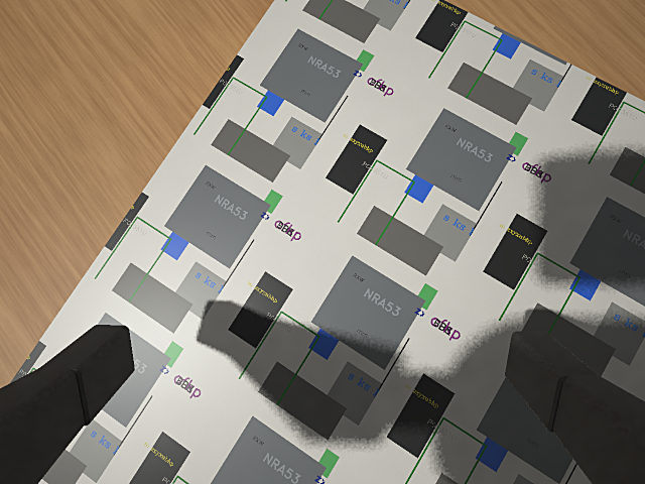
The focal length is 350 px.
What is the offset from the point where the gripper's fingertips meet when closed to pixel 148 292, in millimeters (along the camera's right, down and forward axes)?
(-60, -11, 30)

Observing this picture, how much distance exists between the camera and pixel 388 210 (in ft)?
0.398

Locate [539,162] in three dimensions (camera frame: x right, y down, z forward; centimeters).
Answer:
(7.5, -2.7, 12.1)

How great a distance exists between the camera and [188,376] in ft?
0.386

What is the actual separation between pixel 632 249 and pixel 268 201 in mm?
123

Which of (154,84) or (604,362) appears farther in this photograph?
(154,84)

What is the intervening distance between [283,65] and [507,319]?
11.9 cm

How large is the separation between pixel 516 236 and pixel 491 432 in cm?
6.3

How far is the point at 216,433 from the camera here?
0.115 meters

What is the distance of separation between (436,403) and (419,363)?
0.044 feet

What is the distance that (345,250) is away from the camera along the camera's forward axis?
120mm

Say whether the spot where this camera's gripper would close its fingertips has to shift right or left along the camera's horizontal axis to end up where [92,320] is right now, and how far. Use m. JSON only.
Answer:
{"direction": "left", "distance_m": 0.079}

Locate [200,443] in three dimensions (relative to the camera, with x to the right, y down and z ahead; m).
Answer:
(-0.040, 0.066, 0.115)

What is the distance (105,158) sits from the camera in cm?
13.0

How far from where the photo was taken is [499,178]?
0.396 feet

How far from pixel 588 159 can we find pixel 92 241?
176 millimetres

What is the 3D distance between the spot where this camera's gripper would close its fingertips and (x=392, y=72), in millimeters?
101

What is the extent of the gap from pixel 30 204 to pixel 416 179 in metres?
0.140

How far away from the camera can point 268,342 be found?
0.386 ft

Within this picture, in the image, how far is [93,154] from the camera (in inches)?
5.12

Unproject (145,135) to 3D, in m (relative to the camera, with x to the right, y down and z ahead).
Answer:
(-0.066, -0.039, 0.130)

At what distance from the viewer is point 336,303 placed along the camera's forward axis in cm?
11.8
